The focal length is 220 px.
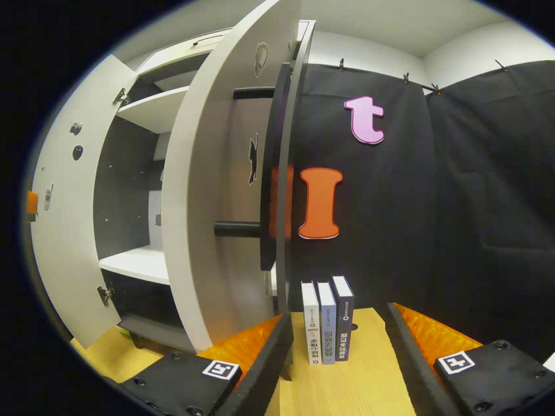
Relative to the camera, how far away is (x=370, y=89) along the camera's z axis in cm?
81.6

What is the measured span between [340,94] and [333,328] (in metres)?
1.059

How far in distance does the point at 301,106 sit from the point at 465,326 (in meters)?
1.355

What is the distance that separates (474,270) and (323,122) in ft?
3.228

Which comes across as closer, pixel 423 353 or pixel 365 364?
pixel 423 353

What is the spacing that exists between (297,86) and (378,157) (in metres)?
0.606

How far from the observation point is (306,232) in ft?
2.559

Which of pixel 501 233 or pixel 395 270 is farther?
pixel 395 270

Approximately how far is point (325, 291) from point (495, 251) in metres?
0.705

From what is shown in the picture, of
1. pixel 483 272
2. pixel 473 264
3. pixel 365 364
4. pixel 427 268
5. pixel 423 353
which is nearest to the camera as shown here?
pixel 423 353

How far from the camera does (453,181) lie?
679mm

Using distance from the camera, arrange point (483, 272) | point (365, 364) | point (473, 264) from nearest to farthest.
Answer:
point (365, 364) < point (483, 272) < point (473, 264)

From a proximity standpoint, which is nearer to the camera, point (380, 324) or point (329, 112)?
point (380, 324)

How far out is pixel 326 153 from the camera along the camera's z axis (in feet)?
2.655

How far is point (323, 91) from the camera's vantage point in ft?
2.730

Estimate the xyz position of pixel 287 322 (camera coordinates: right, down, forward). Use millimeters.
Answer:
(3, 97, 134)

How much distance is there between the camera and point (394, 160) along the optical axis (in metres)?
0.783

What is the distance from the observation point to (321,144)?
2.664 feet

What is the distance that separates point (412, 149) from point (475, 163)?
314 millimetres

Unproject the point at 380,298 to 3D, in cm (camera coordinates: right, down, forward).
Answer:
(44.0, 46.2, 75.3)

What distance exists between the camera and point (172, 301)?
0.564 meters

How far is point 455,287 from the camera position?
585mm

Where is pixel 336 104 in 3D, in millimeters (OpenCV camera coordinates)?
(237, -548, 820)
